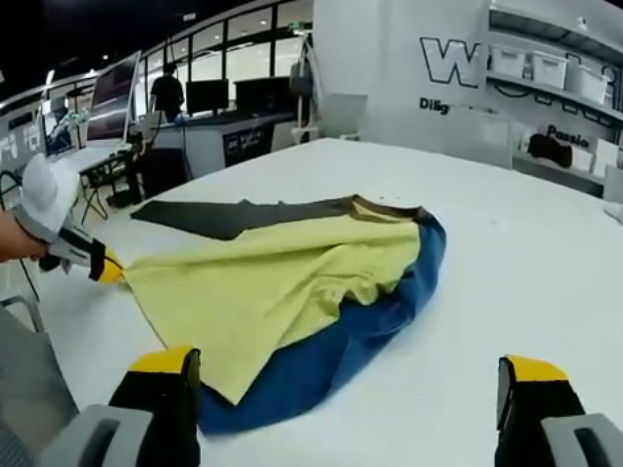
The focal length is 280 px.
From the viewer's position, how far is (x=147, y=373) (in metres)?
0.08

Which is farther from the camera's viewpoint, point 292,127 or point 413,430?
point 292,127

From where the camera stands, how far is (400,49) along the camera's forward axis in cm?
212.6

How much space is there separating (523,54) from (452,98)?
89.2 cm

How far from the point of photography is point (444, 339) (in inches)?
9.28

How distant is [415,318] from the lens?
26.4 centimetres

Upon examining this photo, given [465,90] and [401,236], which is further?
[465,90]

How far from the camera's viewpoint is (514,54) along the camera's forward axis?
127.2 cm

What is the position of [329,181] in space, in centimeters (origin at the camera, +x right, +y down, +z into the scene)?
(4.1, -12.3, 65.3)

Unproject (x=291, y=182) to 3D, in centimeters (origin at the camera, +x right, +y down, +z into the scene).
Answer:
(-4.9, -11.8, 64.6)

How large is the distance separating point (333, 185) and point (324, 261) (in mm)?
316

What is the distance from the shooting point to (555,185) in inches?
28.45

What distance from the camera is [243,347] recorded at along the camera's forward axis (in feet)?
0.79

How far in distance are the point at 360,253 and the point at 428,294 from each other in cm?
11.6

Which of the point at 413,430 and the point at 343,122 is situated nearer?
the point at 413,430

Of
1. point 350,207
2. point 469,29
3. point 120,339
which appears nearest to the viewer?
point 120,339

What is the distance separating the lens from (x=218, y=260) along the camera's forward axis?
35.8 centimetres

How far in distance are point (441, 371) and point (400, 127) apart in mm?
2660

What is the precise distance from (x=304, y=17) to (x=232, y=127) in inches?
82.89

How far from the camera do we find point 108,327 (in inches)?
9.70

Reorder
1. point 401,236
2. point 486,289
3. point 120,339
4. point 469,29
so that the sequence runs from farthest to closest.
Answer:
point 469,29, point 401,236, point 486,289, point 120,339

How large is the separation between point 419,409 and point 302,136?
8.312ft

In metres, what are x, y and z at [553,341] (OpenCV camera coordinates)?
(0.259, 0.121, 0.201)
